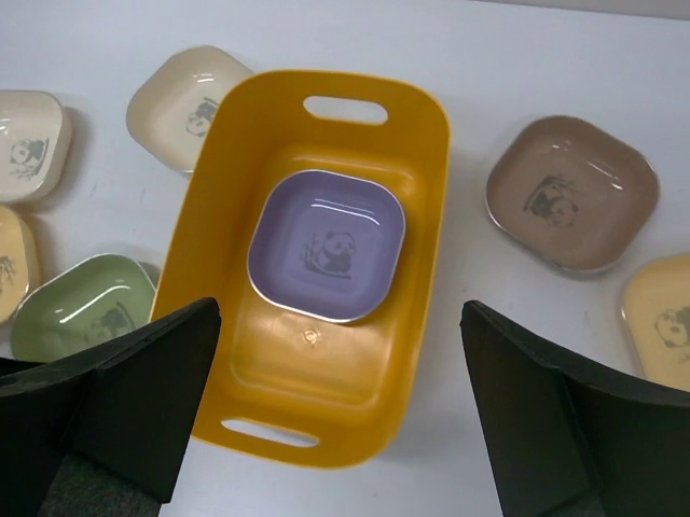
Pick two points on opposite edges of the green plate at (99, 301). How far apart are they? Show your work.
True size ≈ 14.9 cm
Edge pixels: (11, 333), (150, 279)
Size in pixels = √((150 - 11)² + (333 - 279)²) = 149 px
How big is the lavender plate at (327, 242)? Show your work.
True size ≈ 14.0 cm
Edge pixels: (307, 314), (344, 175)
Size in pixels = √((344 - 307)² + (314 - 175)²) = 144 px
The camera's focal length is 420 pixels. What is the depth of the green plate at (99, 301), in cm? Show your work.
Depth = focal length · true size / size in pixels = 420 · 14.9 / 149 = 42.0 cm
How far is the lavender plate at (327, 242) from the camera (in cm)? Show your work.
Depth = focal length · true size / size in pixels = 420 · 14.0 / 144 = 40.8 cm
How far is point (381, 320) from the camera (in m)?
0.42
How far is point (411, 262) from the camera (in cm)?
42.4
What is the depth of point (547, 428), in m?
0.08
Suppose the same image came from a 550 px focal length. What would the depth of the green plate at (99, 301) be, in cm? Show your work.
Depth = focal length · true size / size in pixels = 550 · 14.9 / 149 = 55.0 cm
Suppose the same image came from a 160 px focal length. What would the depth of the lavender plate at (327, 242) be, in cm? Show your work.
Depth = focal length · true size / size in pixels = 160 · 14.0 / 144 = 15.6 cm
